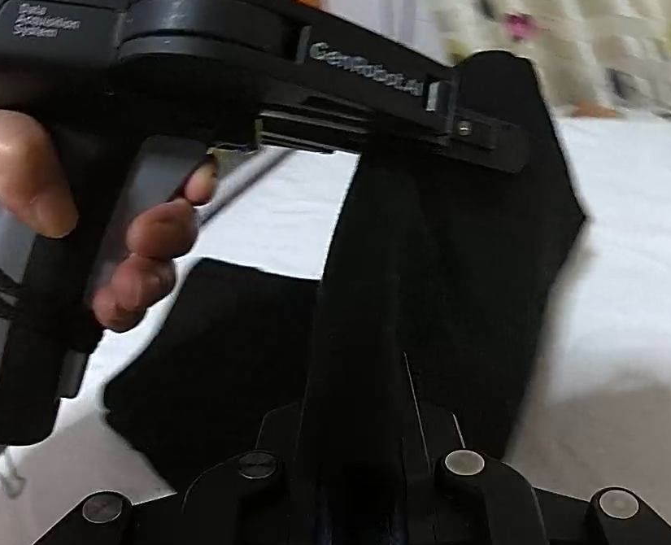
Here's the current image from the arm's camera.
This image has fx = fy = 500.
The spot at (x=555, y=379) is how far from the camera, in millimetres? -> It's roughly 267mm from the lens.
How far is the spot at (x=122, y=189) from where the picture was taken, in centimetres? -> The camera is 11.7cm from the spot at (x=122, y=189).
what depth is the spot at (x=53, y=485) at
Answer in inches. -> It's about 12.3in away.
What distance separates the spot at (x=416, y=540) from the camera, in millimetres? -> I'd estimate 69mm.
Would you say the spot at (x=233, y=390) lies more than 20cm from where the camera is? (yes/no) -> yes
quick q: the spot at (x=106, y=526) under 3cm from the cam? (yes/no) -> no
